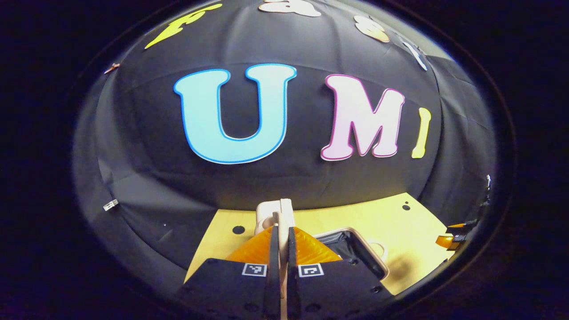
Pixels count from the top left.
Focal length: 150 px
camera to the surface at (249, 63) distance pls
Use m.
From the lens, the surface at (249, 63) is about 0.299 meters away.
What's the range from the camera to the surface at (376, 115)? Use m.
Looking through the camera, the surface at (376, 115) is about 0.408 meters away.
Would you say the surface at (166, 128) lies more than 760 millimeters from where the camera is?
No.
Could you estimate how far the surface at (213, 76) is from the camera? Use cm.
The surface at (213, 76) appears at a camera distance of 29.5 centimeters.
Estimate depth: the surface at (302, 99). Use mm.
Looking through the camera, the surface at (302, 99) is about 368 millimeters away.
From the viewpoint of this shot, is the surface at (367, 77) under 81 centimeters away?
Yes.
